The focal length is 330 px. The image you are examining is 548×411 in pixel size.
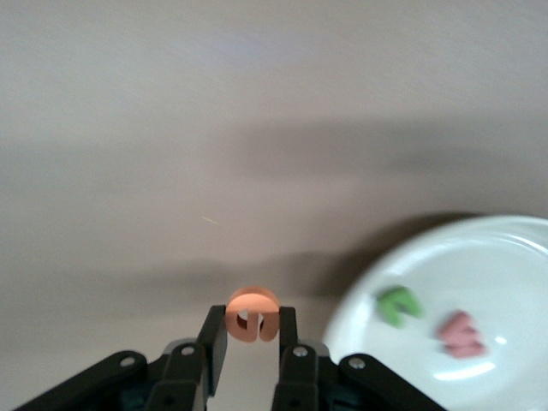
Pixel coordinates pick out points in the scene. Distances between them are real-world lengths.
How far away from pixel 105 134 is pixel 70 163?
2.9cm

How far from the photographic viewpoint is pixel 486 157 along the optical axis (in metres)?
0.197

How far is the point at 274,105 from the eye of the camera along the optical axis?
18.7 centimetres

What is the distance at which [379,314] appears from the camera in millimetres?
220

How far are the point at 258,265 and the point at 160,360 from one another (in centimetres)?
10.2

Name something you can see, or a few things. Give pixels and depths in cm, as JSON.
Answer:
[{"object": "beige plate", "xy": [515, 247], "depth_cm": 20.5}]

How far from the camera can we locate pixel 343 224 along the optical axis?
8.17 inches

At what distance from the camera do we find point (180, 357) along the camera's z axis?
114 millimetres

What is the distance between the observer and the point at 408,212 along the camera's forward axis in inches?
8.10

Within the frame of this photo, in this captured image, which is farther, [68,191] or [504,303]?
[504,303]

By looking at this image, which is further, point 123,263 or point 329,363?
point 123,263

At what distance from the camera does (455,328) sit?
0.733 ft

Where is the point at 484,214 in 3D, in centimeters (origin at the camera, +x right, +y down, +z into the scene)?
(13.1, 0.5, 20.7)

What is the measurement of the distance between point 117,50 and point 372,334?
0.232 m

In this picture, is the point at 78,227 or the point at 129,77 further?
the point at 78,227

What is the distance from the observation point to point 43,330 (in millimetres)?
227

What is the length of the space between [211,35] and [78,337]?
0.710ft

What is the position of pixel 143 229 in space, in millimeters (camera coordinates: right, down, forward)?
(-83, 14, 207)
